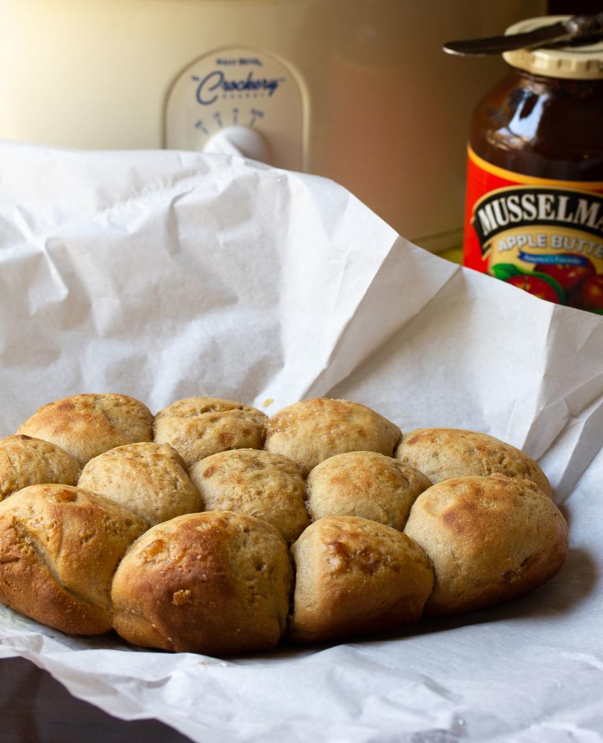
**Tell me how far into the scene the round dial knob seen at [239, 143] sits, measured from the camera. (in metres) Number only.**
0.708

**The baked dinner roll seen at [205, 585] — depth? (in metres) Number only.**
0.517

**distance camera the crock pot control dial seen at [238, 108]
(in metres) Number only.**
0.704

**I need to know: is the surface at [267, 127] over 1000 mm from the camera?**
no

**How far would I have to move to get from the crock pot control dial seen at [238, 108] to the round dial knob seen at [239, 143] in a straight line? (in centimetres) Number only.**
1.8

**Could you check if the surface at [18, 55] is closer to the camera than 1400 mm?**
yes

